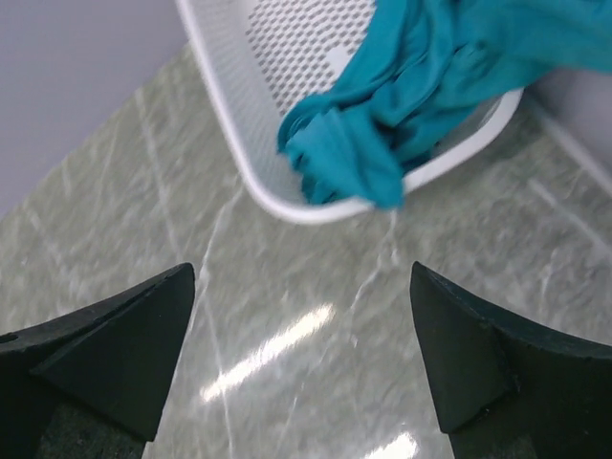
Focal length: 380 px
<question>Someone directly in front of the camera, looking back at it, wants to face the teal cloth near (432,57). Should they turn right or left?</question>
<answer>left</answer>
<question>With x growing to the right, is centre_x minus the teal cloth near (432,57)'s x greater than zero?</question>
<answer>no</answer>
